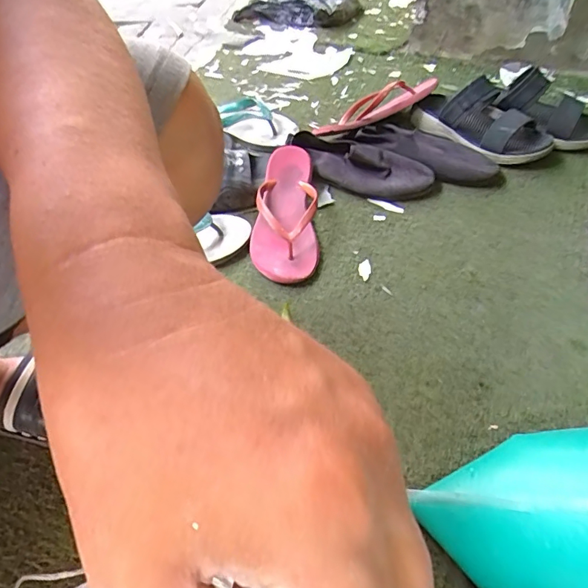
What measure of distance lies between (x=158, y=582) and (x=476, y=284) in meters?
0.58

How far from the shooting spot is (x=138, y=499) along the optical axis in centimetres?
9.4

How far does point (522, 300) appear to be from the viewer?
1.921ft

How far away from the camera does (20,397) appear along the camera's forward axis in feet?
1.56

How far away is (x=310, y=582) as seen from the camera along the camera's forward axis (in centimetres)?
8.7

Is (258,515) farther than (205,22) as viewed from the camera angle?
No

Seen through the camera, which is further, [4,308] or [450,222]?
[450,222]

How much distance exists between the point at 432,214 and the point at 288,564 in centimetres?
67.1

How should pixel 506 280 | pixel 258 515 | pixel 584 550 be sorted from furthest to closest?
pixel 506 280
pixel 584 550
pixel 258 515

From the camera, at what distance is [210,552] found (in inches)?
3.66

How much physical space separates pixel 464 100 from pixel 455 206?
18.6 centimetres

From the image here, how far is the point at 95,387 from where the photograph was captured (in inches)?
3.93

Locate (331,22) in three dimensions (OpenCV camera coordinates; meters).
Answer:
(0.107, -0.779, 1.311)

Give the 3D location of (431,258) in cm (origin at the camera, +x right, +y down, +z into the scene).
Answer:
(19.1, -5.0, 63.9)

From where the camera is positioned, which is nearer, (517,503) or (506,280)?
(517,503)

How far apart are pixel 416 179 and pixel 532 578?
54.3 centimetres

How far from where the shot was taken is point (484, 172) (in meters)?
0.72

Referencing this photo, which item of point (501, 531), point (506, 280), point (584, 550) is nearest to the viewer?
point (584, 550)

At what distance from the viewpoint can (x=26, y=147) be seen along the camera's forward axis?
0.454 feet

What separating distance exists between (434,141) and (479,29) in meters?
0.45

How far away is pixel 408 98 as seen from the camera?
847mm

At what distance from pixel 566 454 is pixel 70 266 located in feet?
1.46

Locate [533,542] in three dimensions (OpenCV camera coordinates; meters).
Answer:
(0.187, 0.194, 0.358)
